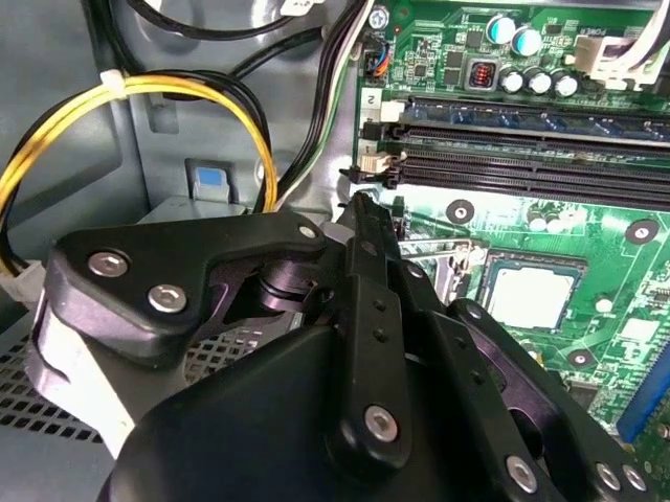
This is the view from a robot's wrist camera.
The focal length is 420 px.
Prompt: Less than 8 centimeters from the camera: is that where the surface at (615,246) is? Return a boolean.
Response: False

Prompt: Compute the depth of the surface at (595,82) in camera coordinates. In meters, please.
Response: 0.147 meters.

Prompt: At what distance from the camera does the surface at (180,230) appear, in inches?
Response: 3.6 inches.

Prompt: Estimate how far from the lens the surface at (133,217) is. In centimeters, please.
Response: 21.2 centimeters.

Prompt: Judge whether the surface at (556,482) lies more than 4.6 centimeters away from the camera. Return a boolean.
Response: True

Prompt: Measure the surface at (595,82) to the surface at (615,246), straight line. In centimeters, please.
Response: 7.2 centimeters.

